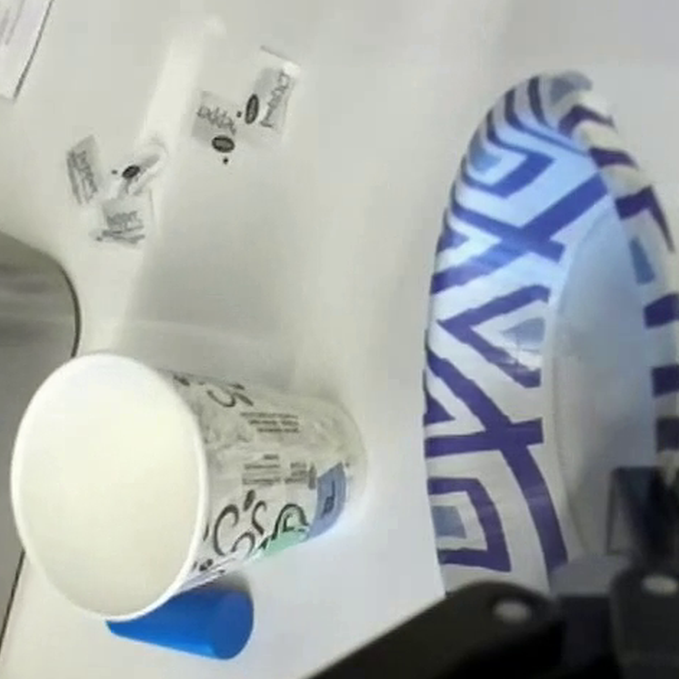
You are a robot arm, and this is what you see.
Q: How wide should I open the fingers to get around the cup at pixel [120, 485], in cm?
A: Approx. 7.8 centimetres
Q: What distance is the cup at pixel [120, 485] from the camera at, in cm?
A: Approx. 36.9 centimetres
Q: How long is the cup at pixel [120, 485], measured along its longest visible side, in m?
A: Approx. 0.111 metres
